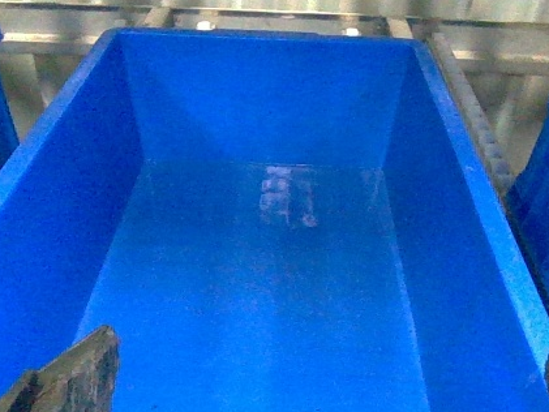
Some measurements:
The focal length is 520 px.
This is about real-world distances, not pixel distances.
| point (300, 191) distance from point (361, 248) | 4.9 in |
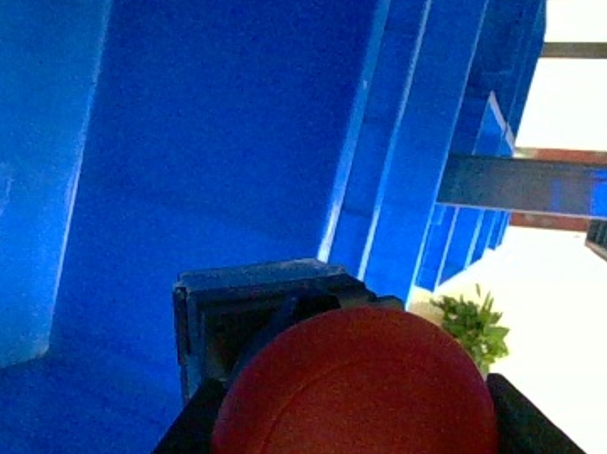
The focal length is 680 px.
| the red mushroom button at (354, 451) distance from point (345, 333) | 0.6 in |
